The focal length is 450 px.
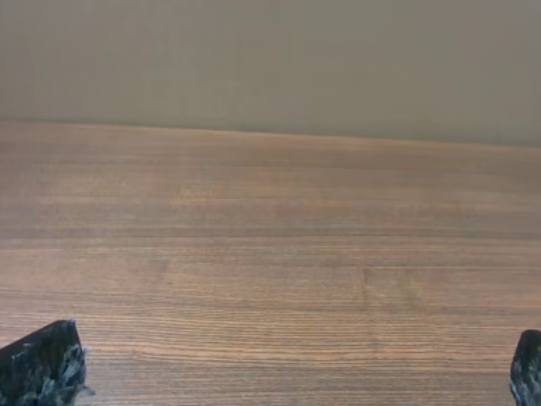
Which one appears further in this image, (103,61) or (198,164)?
(103,61)

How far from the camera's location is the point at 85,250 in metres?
0.397

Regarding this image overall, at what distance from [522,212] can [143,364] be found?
40.3cm

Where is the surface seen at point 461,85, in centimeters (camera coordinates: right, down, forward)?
(26.0, -16.0, 59.1)

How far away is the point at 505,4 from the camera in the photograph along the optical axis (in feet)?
1.752

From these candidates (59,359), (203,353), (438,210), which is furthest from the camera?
(438,210)

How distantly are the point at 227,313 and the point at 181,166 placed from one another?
9.59 inches

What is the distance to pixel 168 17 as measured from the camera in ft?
1.848

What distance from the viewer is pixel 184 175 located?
51.4cm

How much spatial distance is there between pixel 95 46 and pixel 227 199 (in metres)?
0.290

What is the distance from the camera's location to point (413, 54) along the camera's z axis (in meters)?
0.573

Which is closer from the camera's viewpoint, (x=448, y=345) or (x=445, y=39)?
(x=448, y=345)

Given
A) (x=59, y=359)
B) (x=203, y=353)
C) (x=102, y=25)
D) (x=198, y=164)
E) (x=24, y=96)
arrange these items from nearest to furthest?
1. (x=59, y=359)
2. (x=203, y=353)
3. (x=198, y=164)
4. (x=102, y=25)
5. (x=24, y=96)

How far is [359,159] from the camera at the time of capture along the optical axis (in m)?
0.564

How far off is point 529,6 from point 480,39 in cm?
6.8

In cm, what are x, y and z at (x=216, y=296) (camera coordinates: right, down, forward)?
(-4.1, 7.1, 35.1)

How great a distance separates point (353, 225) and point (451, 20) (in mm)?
313

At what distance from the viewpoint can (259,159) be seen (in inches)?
21.84

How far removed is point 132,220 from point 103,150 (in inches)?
6.43

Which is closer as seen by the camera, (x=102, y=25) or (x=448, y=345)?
(x=448, y=345)

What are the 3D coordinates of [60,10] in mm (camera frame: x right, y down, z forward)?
(-258, -238, 565)

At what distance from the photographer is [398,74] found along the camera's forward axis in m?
0.588

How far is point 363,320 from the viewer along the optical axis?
13.13 inches
